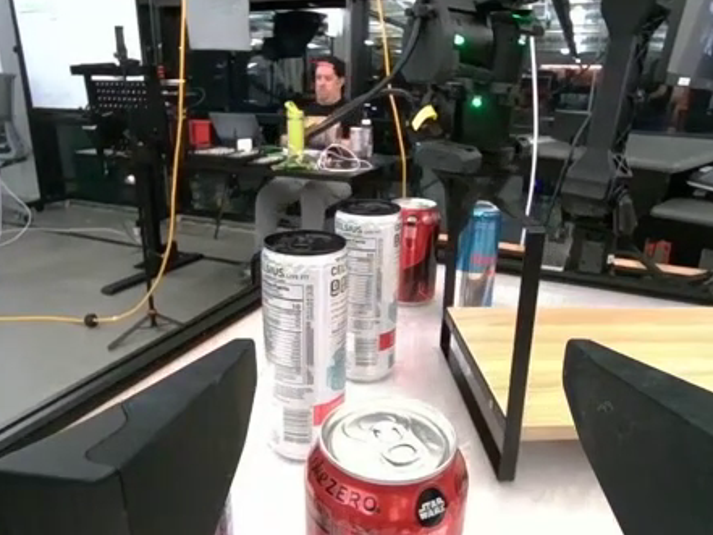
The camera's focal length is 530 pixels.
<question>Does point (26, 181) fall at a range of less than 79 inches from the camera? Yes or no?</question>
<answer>no</answer>
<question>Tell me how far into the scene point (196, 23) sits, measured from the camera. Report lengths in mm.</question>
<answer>roughly 3380 millimeters</answer>
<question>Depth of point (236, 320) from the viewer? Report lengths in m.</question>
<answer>roughly 0.596 meters</answer>
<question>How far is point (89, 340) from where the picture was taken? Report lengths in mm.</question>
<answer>roughly 2421 millimeters</answer>
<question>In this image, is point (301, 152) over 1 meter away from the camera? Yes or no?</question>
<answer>yes</answer>
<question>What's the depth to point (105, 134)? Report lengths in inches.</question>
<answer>roughly 97.7 inches</answer>
